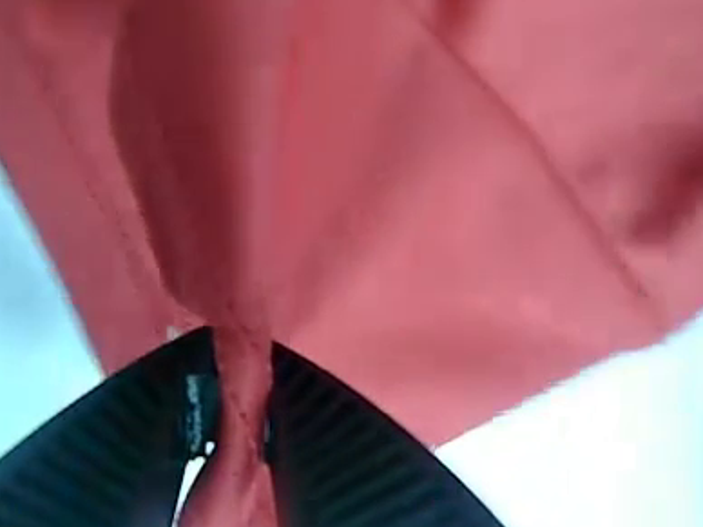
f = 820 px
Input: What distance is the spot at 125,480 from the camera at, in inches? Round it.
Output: 4 inches.
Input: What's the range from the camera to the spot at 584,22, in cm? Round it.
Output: 15 centimeters.
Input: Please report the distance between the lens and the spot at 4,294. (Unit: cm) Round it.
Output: 17 centimeters.
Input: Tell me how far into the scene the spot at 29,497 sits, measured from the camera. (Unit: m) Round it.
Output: 0.09 meters.
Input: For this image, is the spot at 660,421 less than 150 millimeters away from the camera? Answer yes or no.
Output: No.
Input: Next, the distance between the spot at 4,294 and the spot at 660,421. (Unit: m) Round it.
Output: 0.15 meters.
